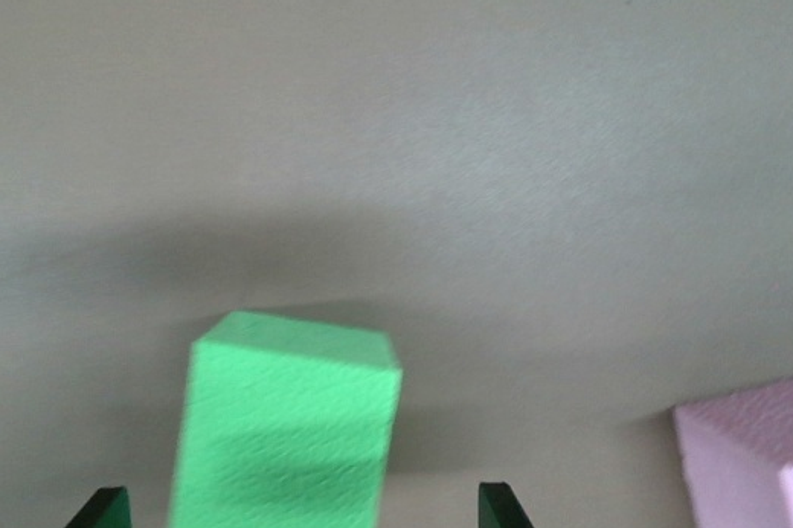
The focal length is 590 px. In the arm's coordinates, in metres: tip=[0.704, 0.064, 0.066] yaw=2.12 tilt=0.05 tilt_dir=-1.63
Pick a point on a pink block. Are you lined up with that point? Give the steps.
Pink block: pixel (755, 444)
Where the gripper would land: (308, 478)
Gap right in the picture: about 0.145 m
Gap up in the picture: about 0.001 m
Picture right, in the arm's axes = (cos(yaw), sin(yaw)) = (cos(2.12), sin(2.12)) = (-0.522, 0.853)
Picture up, in the arm's axes = (-sin(yaw), cos(yaw)) = (-0.853, -0.522)
Move = gap right * picture right + gap up * picture up = 0.145 * (-0.522, 0.853) + 0.001 * (-0.853, -0.522) = (-0.077, 0.123) m
Goal = tip + move = (0.704, 0.064) + (-0.077, 0.123) = (0.627, 0.187) m
Distance to move = sqrt((-0.077)^2 + 0.123^2) = 0.145 m
Lined up (within 0.02 m)? 0.145 >= 0.02, so no
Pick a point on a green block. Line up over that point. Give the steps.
Green block: pixel (290, 408)
Where the gripper would land: (308, 478)
Gap right in the picture: about -0.006 m
Gap up in the picture: about 0.021 m
Picture right, in the arm's axes = (cos(yaw), sin(yaw)) = (cos(2.12), sin(2.12)) = (-0.522, 0.853)
Picture up, in the arm's axes = (-sin(yaw), cos(yaw)) = (-0.853, -0.522)
Move = gap right * picture right + gap up * picture up = -0.006 * (-0.522, 0.853) + 0.021 * (-0.853, -0.522) = (-0.015, -0.016) m
Goal = tip + move = (0.704, 0.064) + (-0.015, -0.016) = (0.689, 0.048) m
Distance to move = sqrt((-0.015)^2 + (-0.016)^2) = 0.022 m
Lined up before moving (within 0.02 m)? 0.022 >= 0.02, so no
